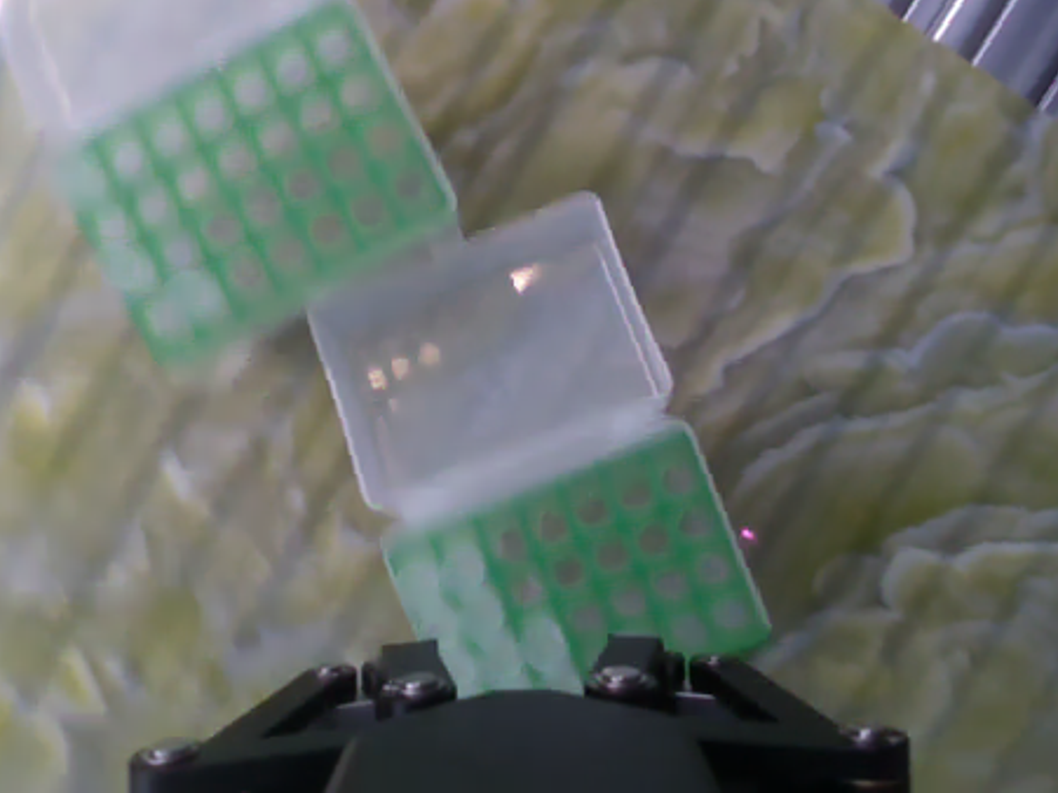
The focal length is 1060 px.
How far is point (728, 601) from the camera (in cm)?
39.4
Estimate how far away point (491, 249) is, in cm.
43.8
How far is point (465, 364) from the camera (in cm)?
51.7
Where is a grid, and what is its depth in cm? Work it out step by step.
Position in the image: (263, 184)
Edge pixels: (107, 271), (407, 105)
Size in the image = √((407 - 107)² + (271 - 105)²) = 343 px
Physical size ≈ 12.3 cm
Distance = focal length · physical size / size in the image = 1060 · 12.3 / 343 = 38.0 cm
